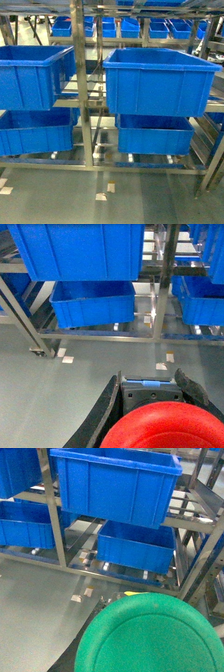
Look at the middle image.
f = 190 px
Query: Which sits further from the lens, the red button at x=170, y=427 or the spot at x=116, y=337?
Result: The spot at x=116, y=337 is further away.
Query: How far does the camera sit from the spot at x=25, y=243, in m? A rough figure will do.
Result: I'd estimate 0.51 m.
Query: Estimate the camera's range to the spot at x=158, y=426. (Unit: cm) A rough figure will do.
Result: 6 cm from the camera.
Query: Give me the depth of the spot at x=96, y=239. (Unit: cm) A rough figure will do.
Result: Roughly 48 cm from the viewpoint.
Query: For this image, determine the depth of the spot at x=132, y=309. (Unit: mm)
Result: Maybe 1010 mm.
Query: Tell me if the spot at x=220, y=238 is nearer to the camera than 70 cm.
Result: Yes
